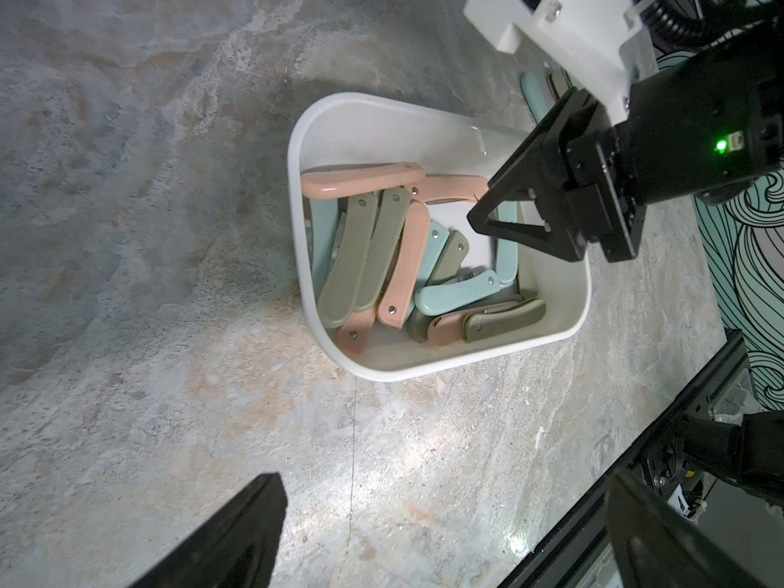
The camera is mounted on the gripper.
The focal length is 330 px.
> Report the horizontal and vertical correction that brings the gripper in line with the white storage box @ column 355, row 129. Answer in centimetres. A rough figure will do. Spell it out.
Left: six centimetres / up: eight centimetres
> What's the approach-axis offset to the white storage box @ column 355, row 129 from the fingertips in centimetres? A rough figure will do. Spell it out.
Eighteen centimetres
